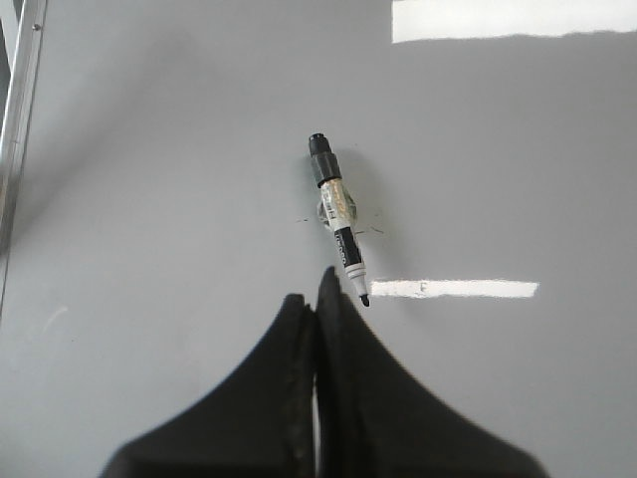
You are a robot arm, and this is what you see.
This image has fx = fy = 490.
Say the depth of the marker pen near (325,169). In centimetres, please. 36.5 cm.
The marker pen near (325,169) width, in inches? 0.7 in.
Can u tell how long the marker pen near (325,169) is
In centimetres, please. 13.4 cm.
